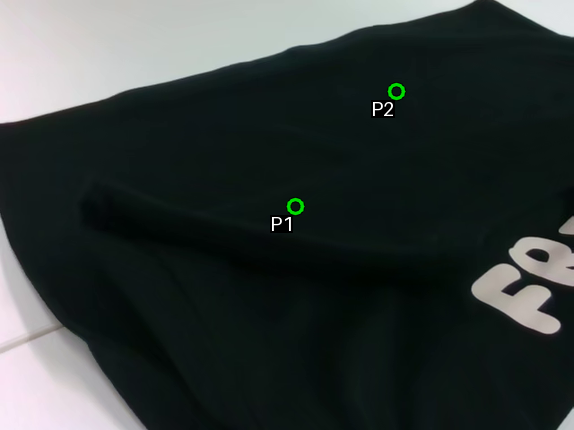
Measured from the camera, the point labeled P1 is 33 cm away.
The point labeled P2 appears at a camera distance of 44 cm.
